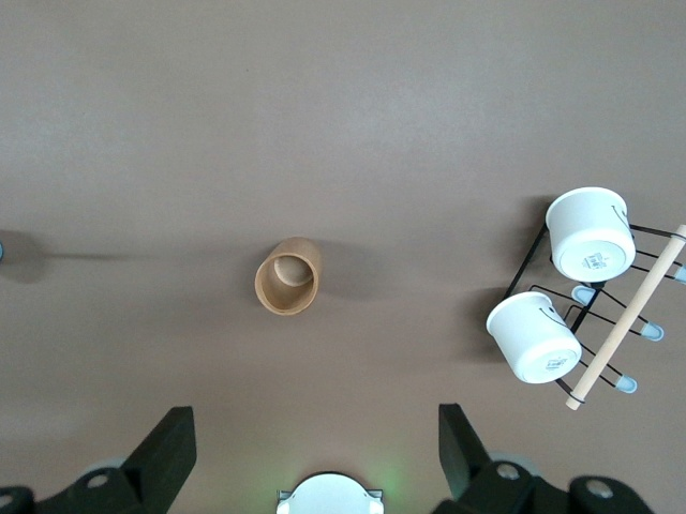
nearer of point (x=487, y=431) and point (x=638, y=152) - point (x=638, y=152)
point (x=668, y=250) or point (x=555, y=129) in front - point (x=668, y=250)
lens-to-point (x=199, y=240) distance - 25 inches
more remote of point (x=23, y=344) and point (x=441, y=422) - point (x=23, y=344)
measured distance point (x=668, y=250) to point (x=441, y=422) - 19 inches
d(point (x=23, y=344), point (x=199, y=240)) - 14 inches
